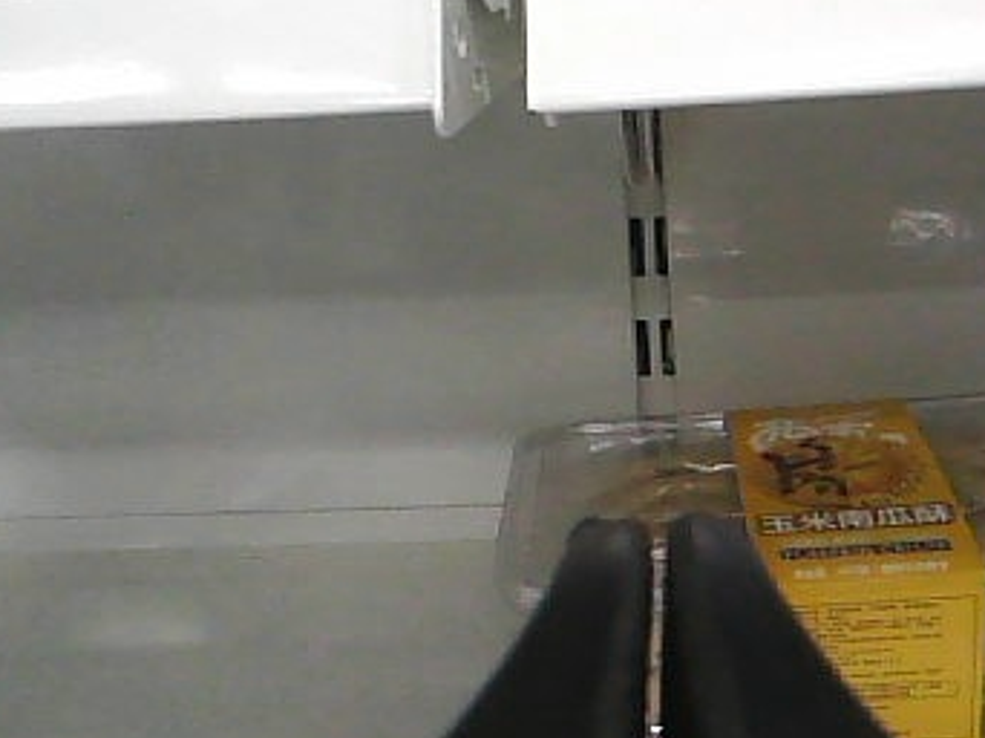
### Please say if the yellow label at x=862, y=534 is on the left or right of the tool.
Right.

### how far in front of the tool tip is the yellow label at x=862, y=534, along the approach
Say it as you would aloud.
Thirty centimetres.

